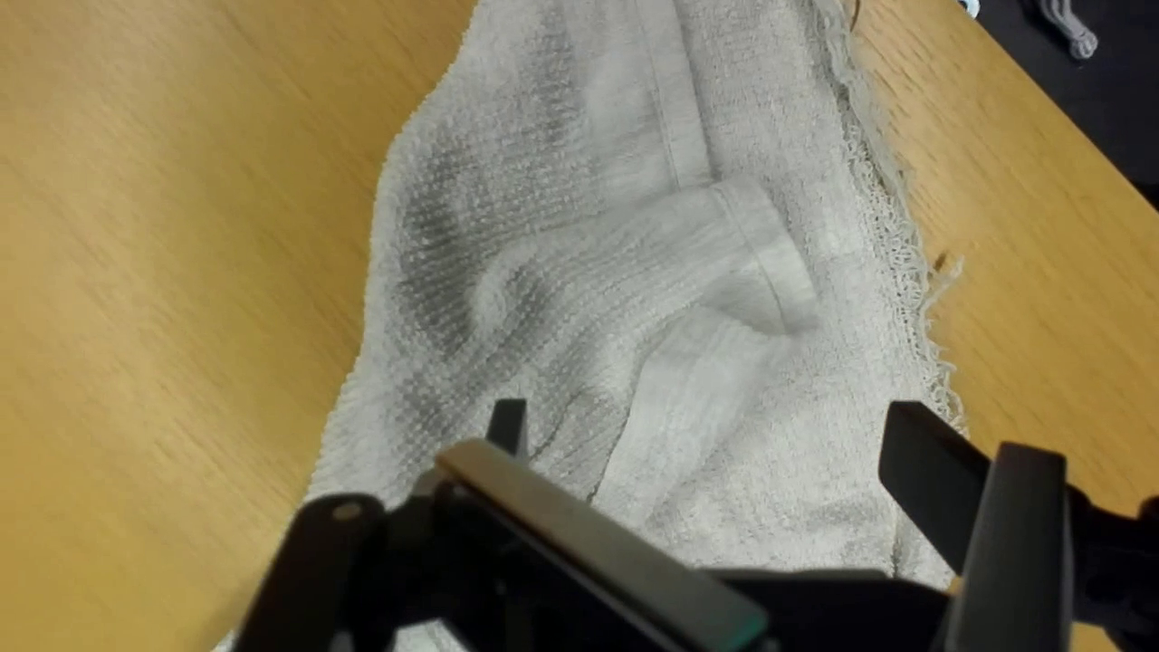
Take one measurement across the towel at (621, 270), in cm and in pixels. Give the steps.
Real size ≈ 20.8 cm
Opposite edges: (370, 250), (924, 296)
Apparent size = √((924 - 370)² + (296 - 250)²) = 556 px
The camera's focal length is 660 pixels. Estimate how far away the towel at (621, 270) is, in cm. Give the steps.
Depth = focal length · real size / apparent size = 660 · 20.8 / 556 = 24.7 cm
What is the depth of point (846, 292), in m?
0.26
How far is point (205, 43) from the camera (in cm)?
27.8
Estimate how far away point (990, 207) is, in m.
0.25
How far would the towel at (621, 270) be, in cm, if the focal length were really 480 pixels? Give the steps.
Depth = focal length · real size / apparent size = 480 · 20.8 / 556 = 18.0 cm
